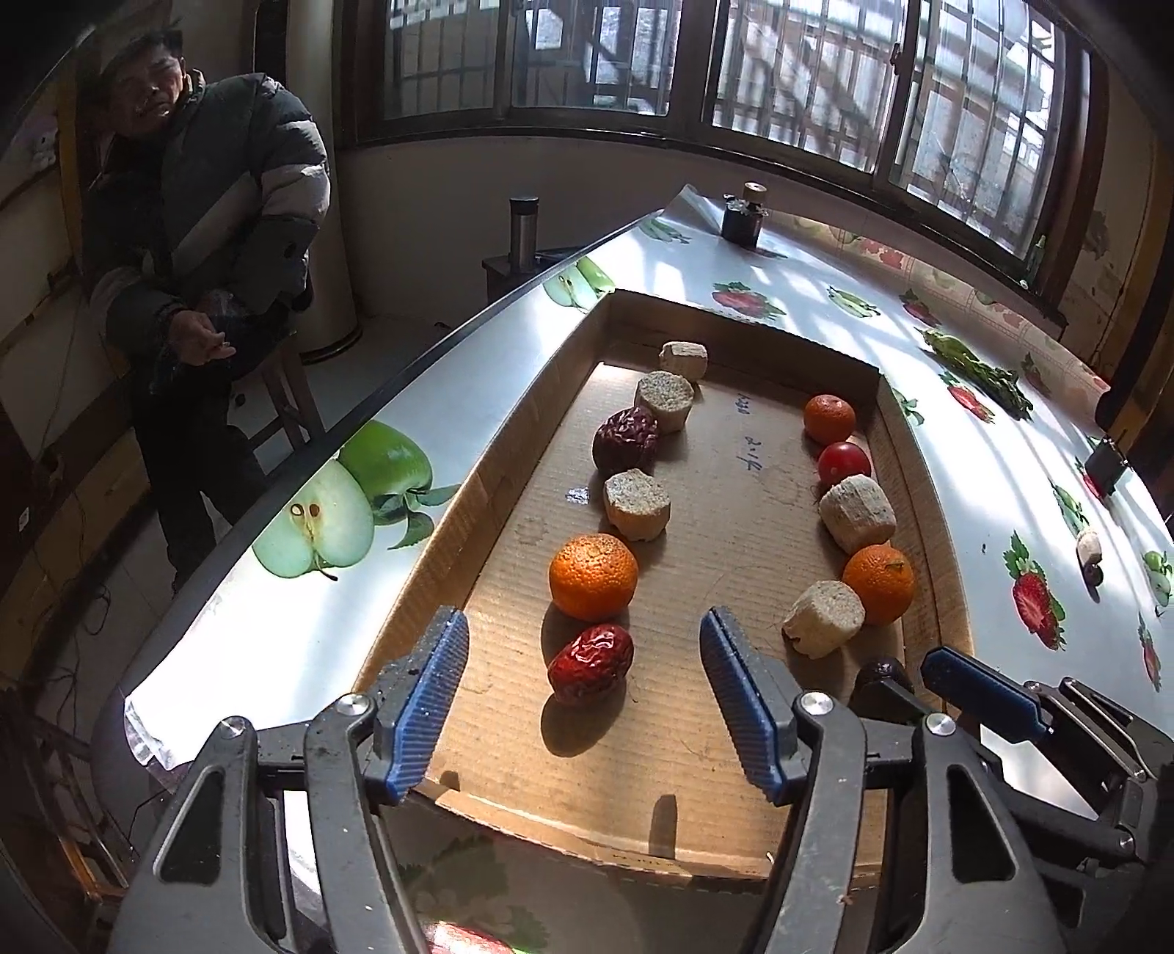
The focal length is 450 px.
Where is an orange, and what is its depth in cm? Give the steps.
Position in the image: (593, 571)
Endpoints: (549, 577), (637, 577)
Size in the image = 637 - 549 = 88 px
Physical size ≈ 3.0 cm
Depth = focal length × physical size / size in the image = 450 × 3.0 / 88 = 15.3 cm
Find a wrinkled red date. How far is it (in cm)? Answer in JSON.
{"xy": [596, 657], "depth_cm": 13.5}
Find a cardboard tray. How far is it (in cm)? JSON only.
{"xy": [637, 783], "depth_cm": 12.5}
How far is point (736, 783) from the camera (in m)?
0.12
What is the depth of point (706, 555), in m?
0.19
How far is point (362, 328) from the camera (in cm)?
178.3
